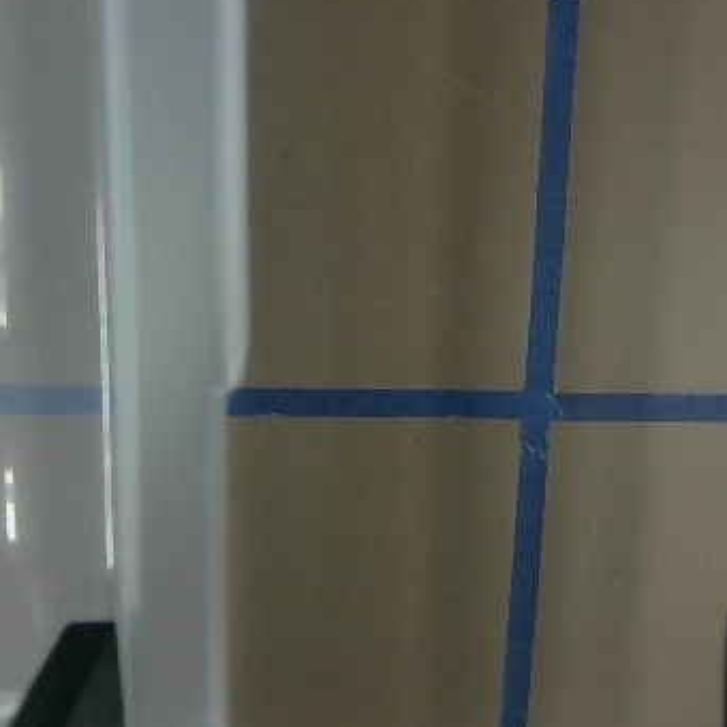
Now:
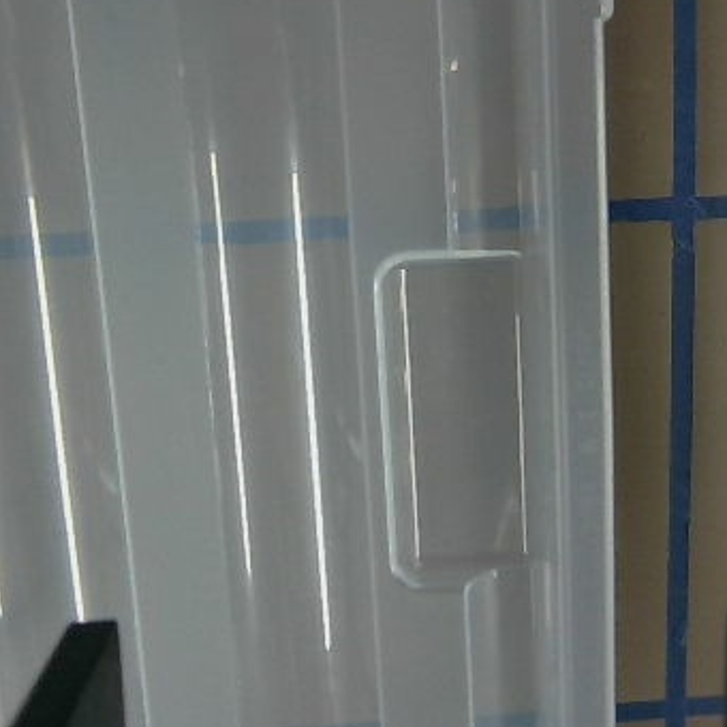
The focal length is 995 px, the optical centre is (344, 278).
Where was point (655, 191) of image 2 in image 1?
[502, 382]
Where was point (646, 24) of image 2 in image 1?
[504, 175]
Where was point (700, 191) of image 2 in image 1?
[560, 386]
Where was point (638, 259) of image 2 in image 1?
[476, 464]
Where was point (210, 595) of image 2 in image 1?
out of view
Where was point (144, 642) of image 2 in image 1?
out of view
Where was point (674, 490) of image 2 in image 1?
out of view
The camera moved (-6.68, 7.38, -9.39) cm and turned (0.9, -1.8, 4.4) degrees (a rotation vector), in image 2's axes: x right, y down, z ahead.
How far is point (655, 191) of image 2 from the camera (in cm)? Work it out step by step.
Match in image 1: (502, 382)
Lens distortion: small
Corrected for the turn = (502, 382) rotated by (-0.9, 1.8, -4.4) degrees = (543, 385)
Parallax in y = 385 − 191 = 194 px
Pixels from centre = 385 − 278 = 107 px
Depth = (focal length × move down − pixels from centre × move ahead) / parallax = (995 × 7.38 − 107 × (-9.39)) / 194 = (7343.1 − (-1004.73)) / 194 = 8347.83 / 194 = 43.0 cm
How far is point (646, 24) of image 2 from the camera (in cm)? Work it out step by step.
Match in image 1: (504, 175)
Lens distortion: small
Corrected for the turn = (504, 175) rotated by (-0.9, 1.8, -4.4) degrees = (528, 177)
Parallax in y = 177 − 24 = 153 px
Pixels from centre = 177 − 278 = -101 px
Depth = (focal length × move down − pixels from centre × move ahead) / parallax = (995 × 7.38 − (-101) × (-9.39)) / 153 = (7343.1 − 948.39) / 153 = 6394.71 / 153 = 41.8 cm
